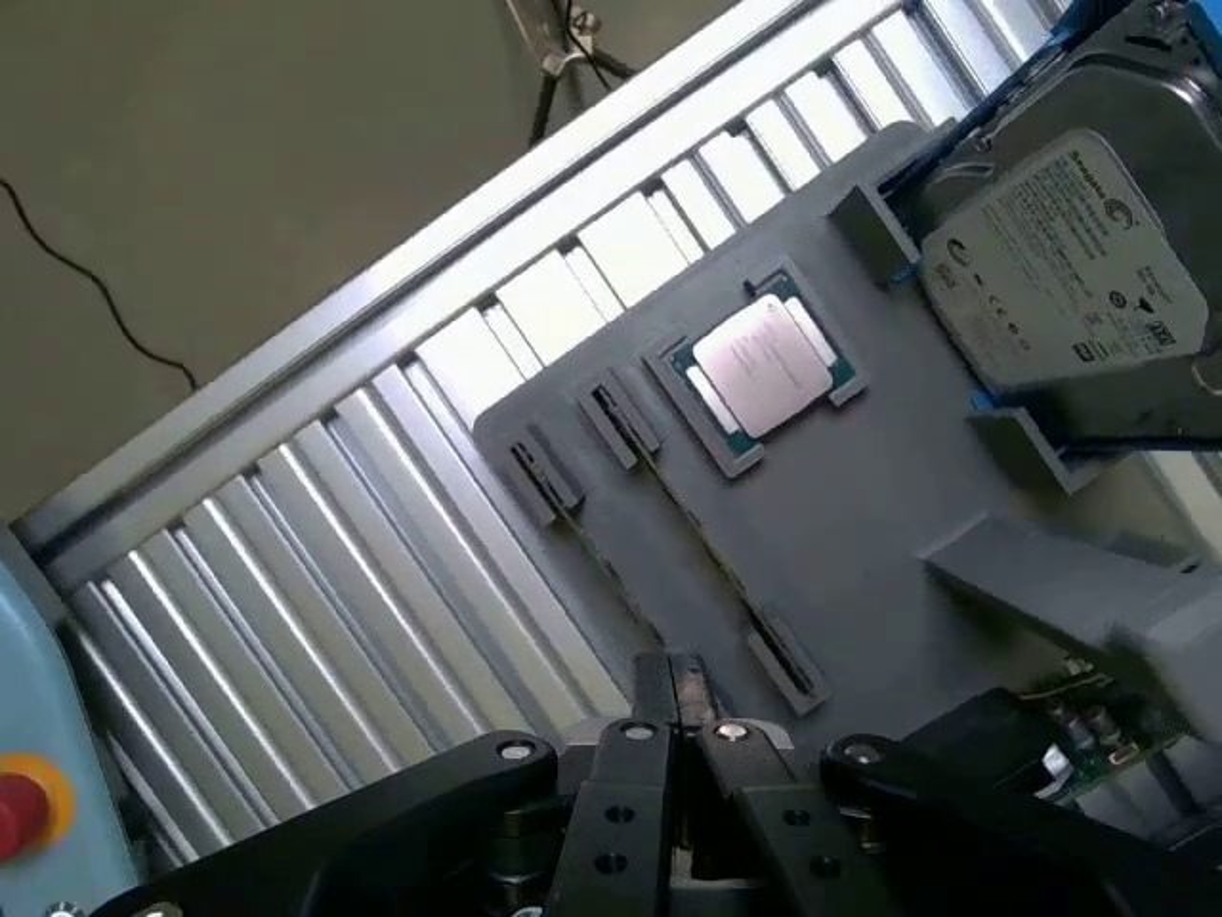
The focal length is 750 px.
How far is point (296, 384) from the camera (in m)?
0.305
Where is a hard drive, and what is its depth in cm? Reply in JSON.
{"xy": [1062, 228], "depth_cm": 18.9}
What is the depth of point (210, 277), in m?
1.186
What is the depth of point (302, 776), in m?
0.313
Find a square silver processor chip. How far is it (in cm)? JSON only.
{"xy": [760, 358], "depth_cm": 27.4}
